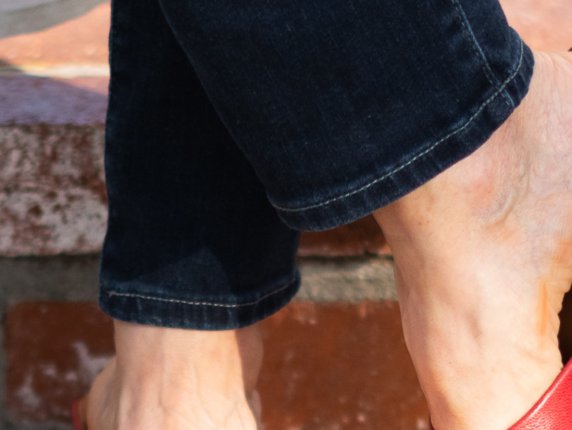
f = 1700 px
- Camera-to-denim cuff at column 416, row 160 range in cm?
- 57.9 centimeters.
